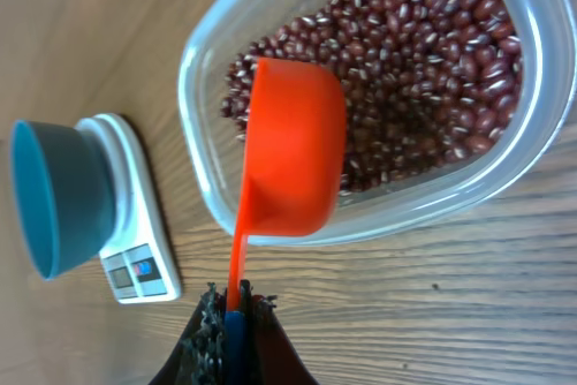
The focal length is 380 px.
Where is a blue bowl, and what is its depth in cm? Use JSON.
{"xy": [65, 198], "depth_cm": 32.8}
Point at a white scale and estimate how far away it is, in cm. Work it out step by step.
Position in the image: (136, 258)
Edge pixels: (97, 116), (148, 301)
Apparent size = √((148 − 97)² + (301 − 116)²) = 192 px
Actual size ≈ 20.9 cm
Depth = focal length × actual size / apparent size = 380 × 20.9 / 192 = 41.4 cm
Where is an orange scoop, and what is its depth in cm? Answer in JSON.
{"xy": [295, 137], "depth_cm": 11.1}
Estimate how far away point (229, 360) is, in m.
0.069
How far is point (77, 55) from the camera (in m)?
0.522
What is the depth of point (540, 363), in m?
0.159
